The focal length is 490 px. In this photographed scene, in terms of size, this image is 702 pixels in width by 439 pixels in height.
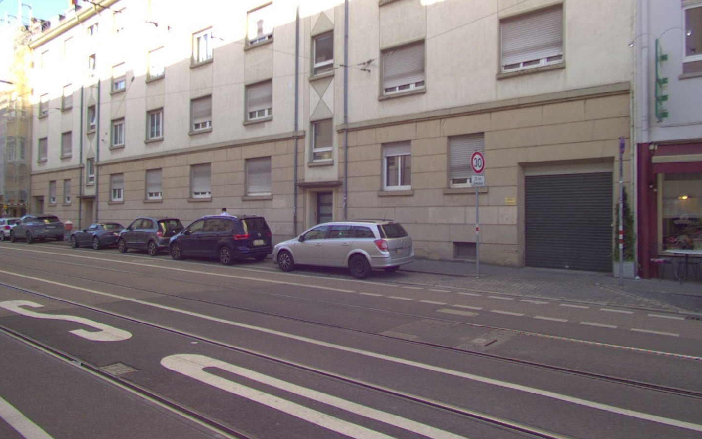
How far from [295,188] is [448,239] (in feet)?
22.0

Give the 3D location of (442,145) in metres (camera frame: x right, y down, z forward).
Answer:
(2.88, -2.28, 15.74)

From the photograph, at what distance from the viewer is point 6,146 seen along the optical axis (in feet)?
113

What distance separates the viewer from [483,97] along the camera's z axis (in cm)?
1494

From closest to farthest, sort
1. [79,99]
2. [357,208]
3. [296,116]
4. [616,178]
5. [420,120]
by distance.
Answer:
[616,178] < [420,120] < [357,208] < [296,116] < [79,99]

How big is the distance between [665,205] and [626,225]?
107 cm

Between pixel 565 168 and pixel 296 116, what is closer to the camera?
pixel 565 168

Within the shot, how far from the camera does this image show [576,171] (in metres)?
13.8

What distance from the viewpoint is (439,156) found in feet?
51.8

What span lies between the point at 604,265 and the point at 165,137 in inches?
819

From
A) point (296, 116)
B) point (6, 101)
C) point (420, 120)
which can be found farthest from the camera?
point (6, 101)

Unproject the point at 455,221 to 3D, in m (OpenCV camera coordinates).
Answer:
(3.20, 0.07, 15.47)

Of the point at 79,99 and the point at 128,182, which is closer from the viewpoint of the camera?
the point at 128,182

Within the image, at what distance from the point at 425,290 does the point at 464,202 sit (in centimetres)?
511

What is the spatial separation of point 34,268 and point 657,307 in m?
14.7

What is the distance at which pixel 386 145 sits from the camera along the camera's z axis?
17.2 metres

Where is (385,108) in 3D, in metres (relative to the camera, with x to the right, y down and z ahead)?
(1.18, -3.72, 16.98)

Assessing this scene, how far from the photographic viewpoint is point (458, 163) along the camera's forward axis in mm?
15617

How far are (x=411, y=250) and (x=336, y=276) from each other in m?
2.15

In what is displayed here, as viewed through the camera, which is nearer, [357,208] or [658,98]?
[658,98]

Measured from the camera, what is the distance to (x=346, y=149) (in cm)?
1787

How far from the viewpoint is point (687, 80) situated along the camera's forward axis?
12.1m

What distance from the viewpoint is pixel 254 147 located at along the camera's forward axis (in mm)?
20880
